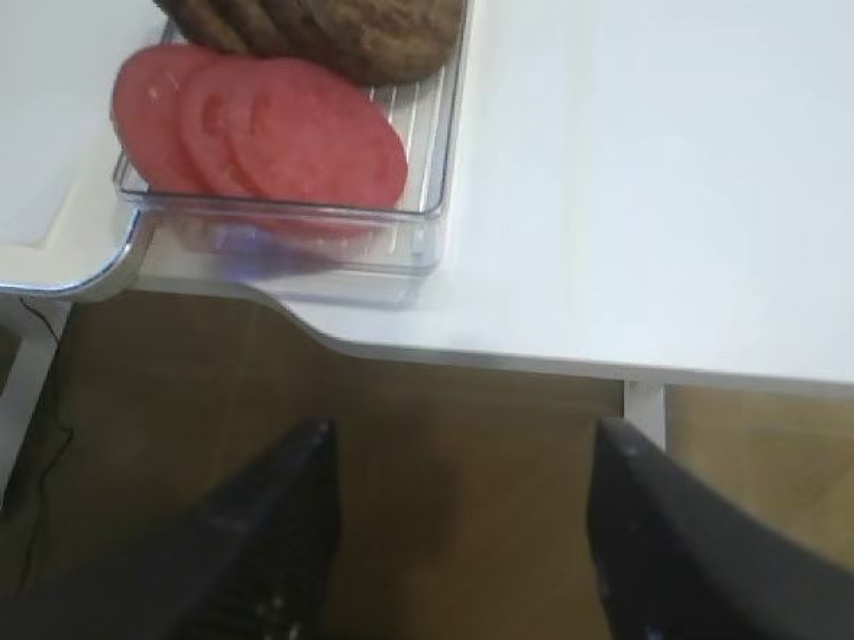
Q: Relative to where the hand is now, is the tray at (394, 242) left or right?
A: Left
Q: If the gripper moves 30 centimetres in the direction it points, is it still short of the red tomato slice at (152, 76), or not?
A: No
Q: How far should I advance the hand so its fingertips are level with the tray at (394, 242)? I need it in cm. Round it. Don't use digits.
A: Twenty-one centimetres
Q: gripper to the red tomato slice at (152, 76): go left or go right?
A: Left
